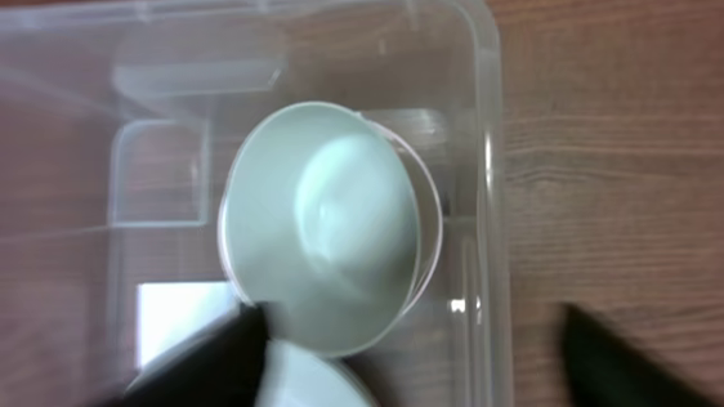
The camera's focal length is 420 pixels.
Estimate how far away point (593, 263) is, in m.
0.262
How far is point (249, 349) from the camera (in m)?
0.086
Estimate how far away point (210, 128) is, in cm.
29.1
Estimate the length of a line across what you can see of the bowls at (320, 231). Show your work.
True size ≈ 12.6 cm
Edge pixels: (320, 102), (320, 354)
Apparent size = 354 − 102 = 252 px
